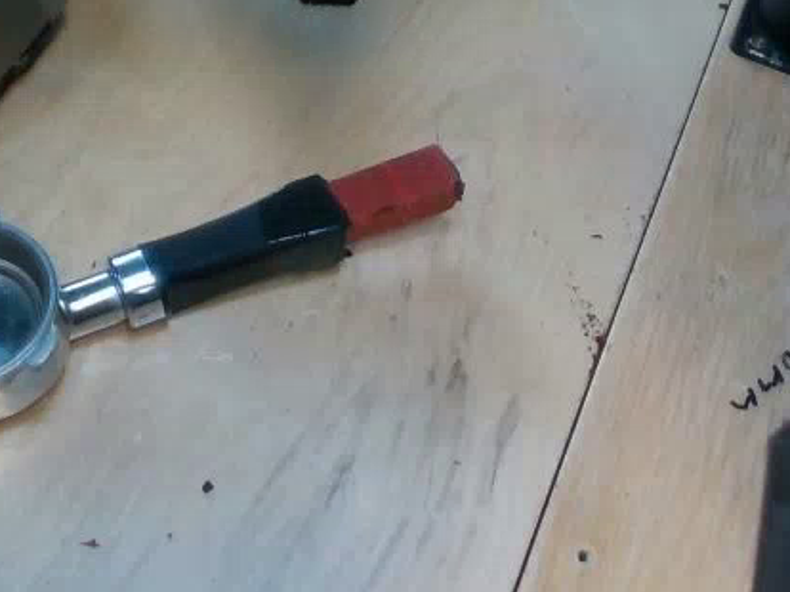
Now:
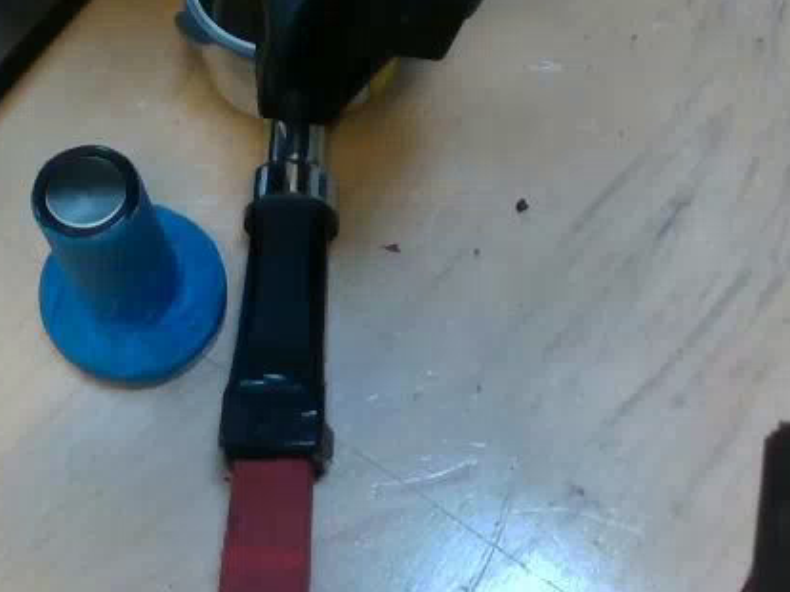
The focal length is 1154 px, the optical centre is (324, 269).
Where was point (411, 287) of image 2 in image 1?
[111, 578]
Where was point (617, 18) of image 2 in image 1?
[275, 308]
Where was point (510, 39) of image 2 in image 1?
[185, 335]
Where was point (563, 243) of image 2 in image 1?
[247, 516]
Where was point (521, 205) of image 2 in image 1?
[207, 486]
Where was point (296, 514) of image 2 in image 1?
out of view
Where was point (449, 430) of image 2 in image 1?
out of view
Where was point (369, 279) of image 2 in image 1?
[71, 577]
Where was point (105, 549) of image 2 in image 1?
out of view
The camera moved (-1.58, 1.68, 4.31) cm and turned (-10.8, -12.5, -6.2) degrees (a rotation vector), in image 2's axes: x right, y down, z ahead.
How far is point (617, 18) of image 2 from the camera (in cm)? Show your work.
In image 1: (275, 308)
Lens distortion: small
With the camera's turn undone = (275, 308) rotated by (10.8, 12.5, 6.2) degrees = (538, 96)
Shift in x = 538 - 617 = -79 px
Pixels from centre = 538 - 324 = 214 px
Depth = (focal length × move right - pixels from centre × move ahead) / shift = (1154 × (-1.58) - 214 × 4.31) / (-79) = (-1823.32 - 922.34) / (-79) = -2745.66 / (-79) = 34.8 cm
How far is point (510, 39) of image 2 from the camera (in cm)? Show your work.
In image 1: (185, 335)
Lens distortion: small
With the camera's turn undone = (185, 335) rotated by (10.8, 12.5, 6.2) degrees = (444, 114)
Shift in y = 114 - 39 = 75 px
Pixels from centre = 114 - 269 = -155 px
Depth = (focal length × move down - pixels from centre × move ahead) / shift = (1154 × 1.68 - (-155) × 4.31) / 75 = (1938.72 - (-668.05)) / 75 = 2606.77 / 75 = 34.8 cm
